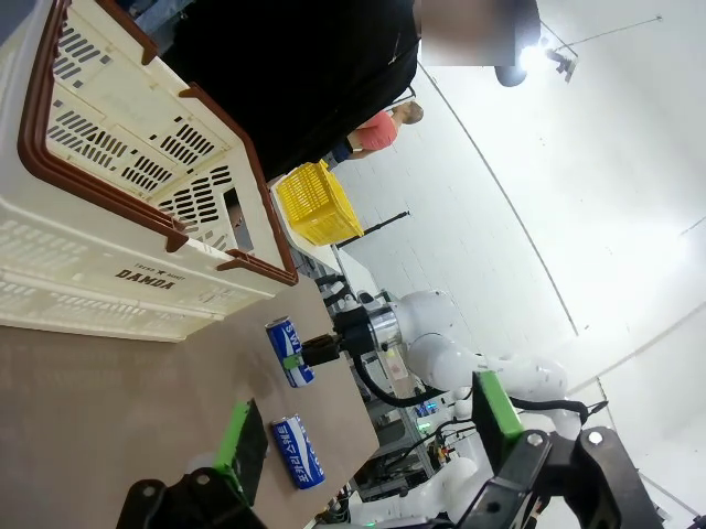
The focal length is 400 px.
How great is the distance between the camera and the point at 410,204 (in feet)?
13.913

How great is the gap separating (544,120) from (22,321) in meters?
4.542

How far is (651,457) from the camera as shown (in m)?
3.418

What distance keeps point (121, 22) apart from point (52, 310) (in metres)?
0.296

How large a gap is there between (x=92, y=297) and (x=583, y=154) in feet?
14.716

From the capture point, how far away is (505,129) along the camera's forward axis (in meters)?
3.877

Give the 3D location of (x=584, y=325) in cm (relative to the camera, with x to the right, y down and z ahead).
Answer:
(251.5, 55.7, 370.2)

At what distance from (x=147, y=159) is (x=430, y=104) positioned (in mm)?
4183

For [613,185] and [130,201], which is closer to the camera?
[130,201]

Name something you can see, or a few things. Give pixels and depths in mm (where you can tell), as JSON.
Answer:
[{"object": "yellow basket", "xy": [314, 203]}, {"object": "Shopping basket", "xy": [111, 281], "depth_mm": 312}]

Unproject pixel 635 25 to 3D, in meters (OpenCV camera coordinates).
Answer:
(3.473, -2.968, 3.197)

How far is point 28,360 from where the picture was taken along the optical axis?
0.303 meters

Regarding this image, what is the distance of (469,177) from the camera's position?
13.224 ft

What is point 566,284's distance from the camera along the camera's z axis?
3753 mm

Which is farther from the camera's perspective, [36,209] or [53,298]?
[53,298]

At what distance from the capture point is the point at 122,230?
0.255 meters

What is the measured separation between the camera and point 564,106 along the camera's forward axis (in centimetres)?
364.9

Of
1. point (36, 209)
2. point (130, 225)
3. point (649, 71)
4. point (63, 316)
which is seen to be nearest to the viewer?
point (36, 209)
